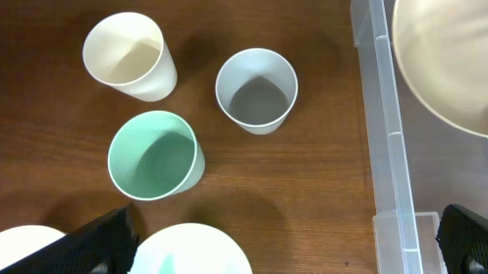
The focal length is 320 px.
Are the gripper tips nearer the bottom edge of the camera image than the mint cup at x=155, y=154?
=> Yes.
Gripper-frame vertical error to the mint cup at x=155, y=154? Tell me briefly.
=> Move 123 millimetres down.
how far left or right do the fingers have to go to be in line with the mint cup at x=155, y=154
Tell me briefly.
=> Best guess: 147 millimetres to the left.
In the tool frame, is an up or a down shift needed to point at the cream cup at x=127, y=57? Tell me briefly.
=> Go down.
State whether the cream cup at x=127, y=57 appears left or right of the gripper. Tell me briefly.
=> My answer: left.
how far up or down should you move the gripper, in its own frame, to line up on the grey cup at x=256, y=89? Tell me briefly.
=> You'd move 71 millimetres down.
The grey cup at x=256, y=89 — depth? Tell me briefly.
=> The grey cup at x=256, y=89 sits about 376 millimetres away.
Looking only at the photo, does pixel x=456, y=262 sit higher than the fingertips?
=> No.
